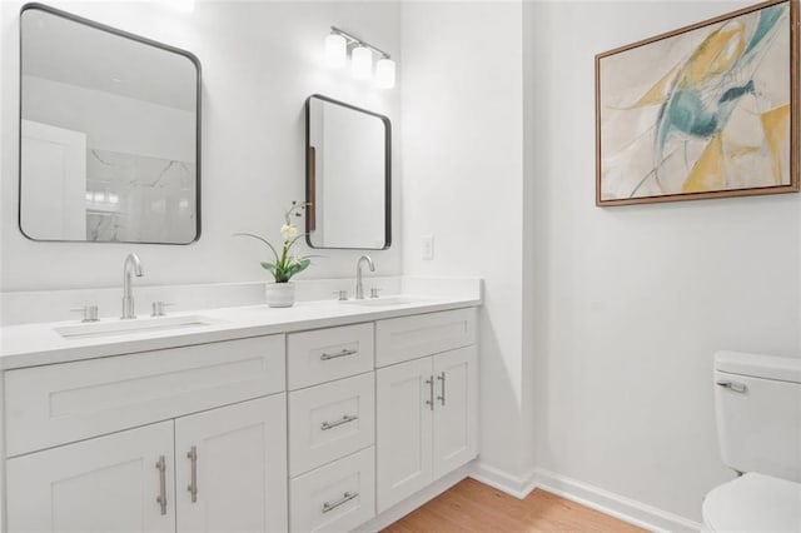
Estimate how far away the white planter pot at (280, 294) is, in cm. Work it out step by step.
Edges: (265, 295), (295, 295)
Real span ≈ 11.9 cm
Span in pixels = 295 - 265 = 30 px
Focal length ≈ 440 px
Distance = focal length × real span / span in pixels = 440 × 11.9 / 30 = 174.5 cm
